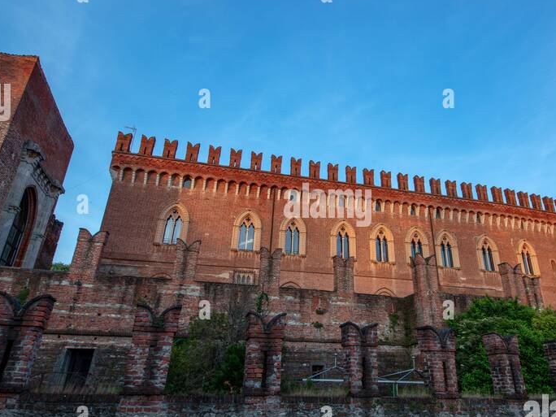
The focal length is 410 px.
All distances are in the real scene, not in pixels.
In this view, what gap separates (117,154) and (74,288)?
1163cm

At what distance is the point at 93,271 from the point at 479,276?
2278cm

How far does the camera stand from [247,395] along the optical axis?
754 centimetres

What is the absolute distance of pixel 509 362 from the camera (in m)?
9.20

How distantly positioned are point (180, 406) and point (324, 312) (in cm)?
1007

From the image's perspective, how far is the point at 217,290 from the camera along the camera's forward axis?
16743mm

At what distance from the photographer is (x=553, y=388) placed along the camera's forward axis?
36.7ft

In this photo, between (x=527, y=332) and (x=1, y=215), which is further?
(x=1, y=215)

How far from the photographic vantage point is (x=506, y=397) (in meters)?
8.67

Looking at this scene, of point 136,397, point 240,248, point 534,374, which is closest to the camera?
point 136,397

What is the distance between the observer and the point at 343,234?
2619 cm

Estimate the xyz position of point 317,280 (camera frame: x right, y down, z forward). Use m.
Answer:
(2.48, 4.32, 23.97)

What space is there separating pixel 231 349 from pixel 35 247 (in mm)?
10873

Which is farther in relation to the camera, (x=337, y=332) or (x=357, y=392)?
(x=337, y=332)

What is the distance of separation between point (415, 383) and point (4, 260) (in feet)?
53.8

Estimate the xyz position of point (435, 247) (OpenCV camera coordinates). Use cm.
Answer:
(1073, 269, 2649)

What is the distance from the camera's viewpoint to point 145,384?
741cm

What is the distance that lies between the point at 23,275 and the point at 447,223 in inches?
953

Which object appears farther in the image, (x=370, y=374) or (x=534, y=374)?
(x=534, y=374)

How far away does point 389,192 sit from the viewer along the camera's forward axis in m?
27.6

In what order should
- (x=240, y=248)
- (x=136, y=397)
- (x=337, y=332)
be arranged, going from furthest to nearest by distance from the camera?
1. (x=240, y=248)
2. (x=337, y=332)
3. (x=136, y=397)

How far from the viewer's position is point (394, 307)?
17.5m

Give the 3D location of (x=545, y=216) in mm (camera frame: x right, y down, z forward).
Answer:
(20510, 653, 29174)
